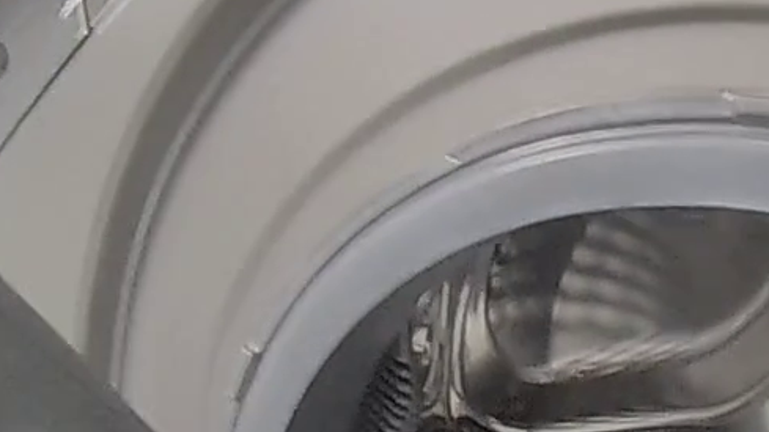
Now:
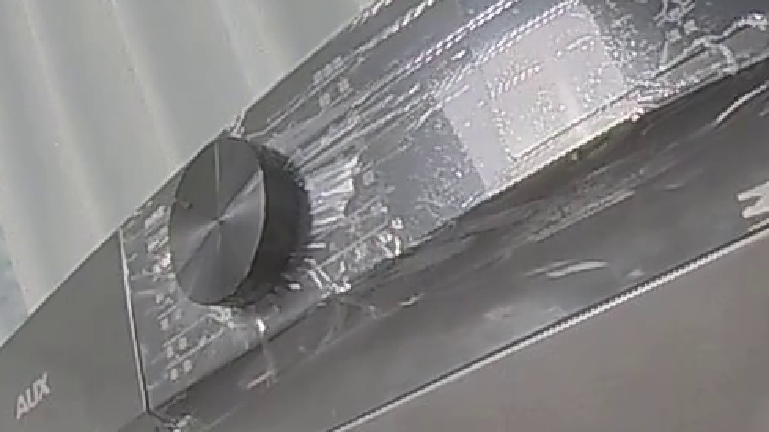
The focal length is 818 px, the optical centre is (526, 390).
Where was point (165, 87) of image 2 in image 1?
out of view
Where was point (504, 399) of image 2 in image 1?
out of view
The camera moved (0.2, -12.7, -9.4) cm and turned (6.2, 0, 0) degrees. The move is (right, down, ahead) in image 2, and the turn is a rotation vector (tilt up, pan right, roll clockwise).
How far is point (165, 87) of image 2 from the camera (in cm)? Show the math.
Match in image 1: out of view, so can't triangulate
Depth ≈ 102.2 cm
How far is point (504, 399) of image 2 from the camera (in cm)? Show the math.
Match in image 1: out of view, so can't triangulate
Depth ≈ 24.8 cm
